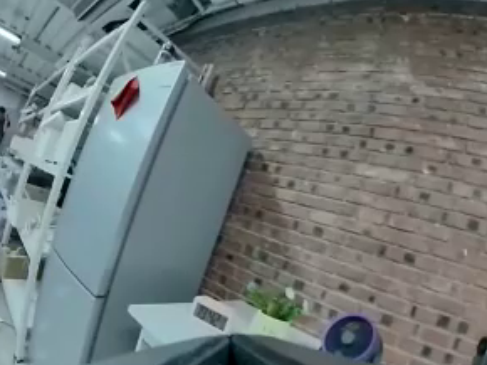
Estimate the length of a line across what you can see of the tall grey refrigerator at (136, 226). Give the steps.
Real size ≈ 67.7 cm
Opposite edges: (65, 200), (210, 255)
Apparent size = √((210 − 65)² + (255 − 200)²) = 155 px
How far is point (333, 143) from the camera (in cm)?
105.0
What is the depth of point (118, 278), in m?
0.807
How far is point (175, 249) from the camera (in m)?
0.991
